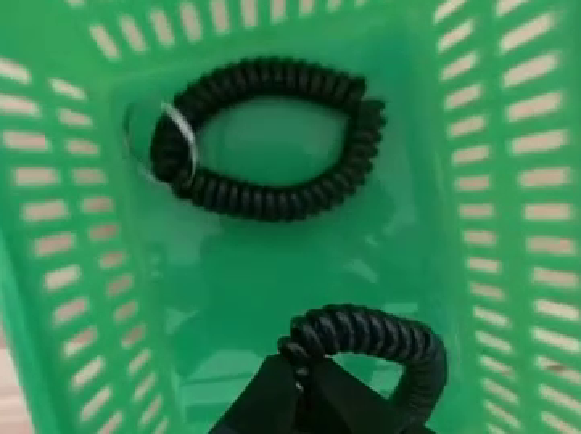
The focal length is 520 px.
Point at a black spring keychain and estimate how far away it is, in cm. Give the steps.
Position in the image: (259, 77)
Edges: (246, 218), (287, 57)
Size in pixels = √((287 − 246)² + (218 − 57)²) = 166 px
Real size ≈ 4.3 cm
Distance = focal length × real size / size in pixels = 520 × 4.3 / 166 = 13.5 cm
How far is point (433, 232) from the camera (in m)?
0.15
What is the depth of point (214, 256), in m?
0.15
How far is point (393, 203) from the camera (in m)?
0.15
